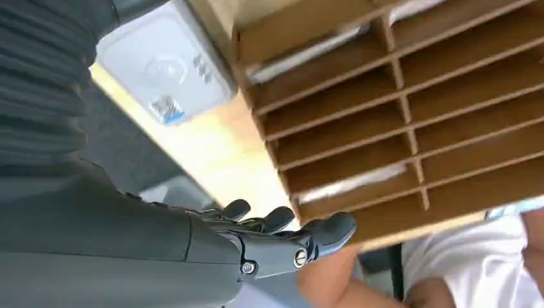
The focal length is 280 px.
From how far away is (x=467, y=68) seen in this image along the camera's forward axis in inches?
7.54

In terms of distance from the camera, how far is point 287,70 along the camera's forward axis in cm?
22.6

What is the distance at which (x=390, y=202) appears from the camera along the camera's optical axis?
253 mm

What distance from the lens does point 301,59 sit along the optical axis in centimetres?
22.1

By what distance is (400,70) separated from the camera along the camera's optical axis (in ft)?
0.692

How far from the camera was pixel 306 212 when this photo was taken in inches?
9.83

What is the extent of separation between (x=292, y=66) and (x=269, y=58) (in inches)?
1.40

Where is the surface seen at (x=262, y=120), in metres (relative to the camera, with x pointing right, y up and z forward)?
(-0.008, 0.028, 0.221)

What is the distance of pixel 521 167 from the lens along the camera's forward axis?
230 mm

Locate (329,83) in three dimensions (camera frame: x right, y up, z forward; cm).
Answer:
(4.1, 5.3, 20.0)

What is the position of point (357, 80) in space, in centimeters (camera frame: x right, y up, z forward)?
(6.7, 6.0, 22.1)

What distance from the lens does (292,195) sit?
236mm

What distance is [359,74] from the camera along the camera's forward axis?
224 millimetres
